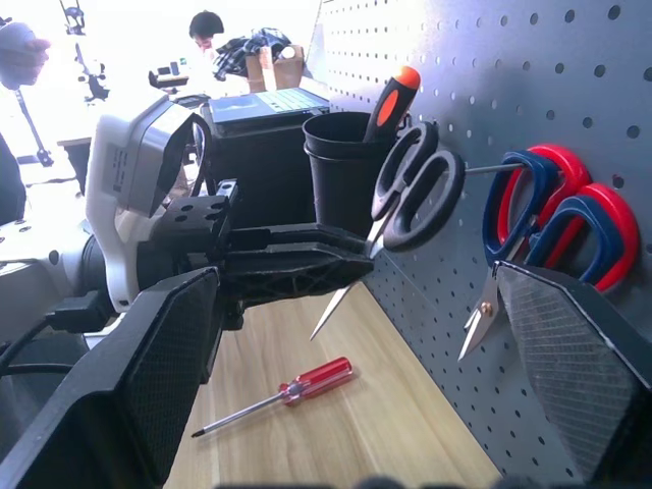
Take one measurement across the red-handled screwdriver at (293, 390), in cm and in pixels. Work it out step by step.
Physical size ≈ 17.9 cm
Edges: (193, 436), (351, 365)
Apparent size = √((351 - 193)² + (436 - 365)²) = 173 px
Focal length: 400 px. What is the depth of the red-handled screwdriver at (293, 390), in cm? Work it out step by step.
Distance = focal length × physical size / apparent size = 400 × 17.9 / 173 = 41.4 cm
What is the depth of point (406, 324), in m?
0.48
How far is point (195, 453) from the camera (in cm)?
38.6
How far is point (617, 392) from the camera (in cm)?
6.2
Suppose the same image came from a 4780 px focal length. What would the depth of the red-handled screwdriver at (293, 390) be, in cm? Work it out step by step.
Distance = focal length × physical size / apparent size = 4780 × 17.9 / 173 = 494.6 cm
